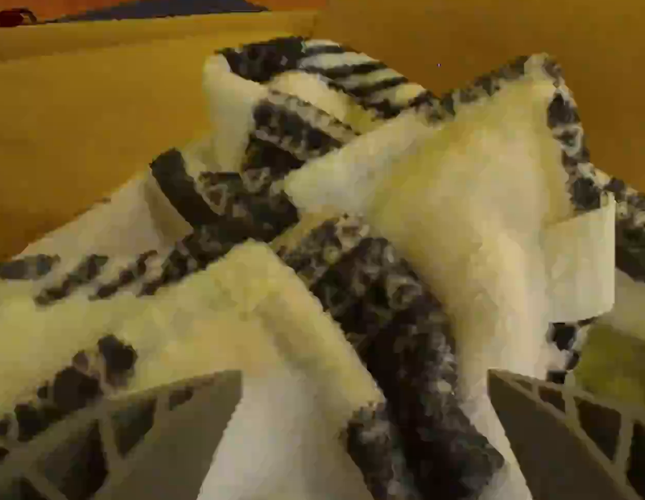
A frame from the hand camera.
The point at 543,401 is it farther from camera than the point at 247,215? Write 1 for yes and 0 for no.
0
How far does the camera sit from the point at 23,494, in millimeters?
Somewhere near 70 millimetres.
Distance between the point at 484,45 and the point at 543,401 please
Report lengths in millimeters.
That's roughly 551 millimetres.
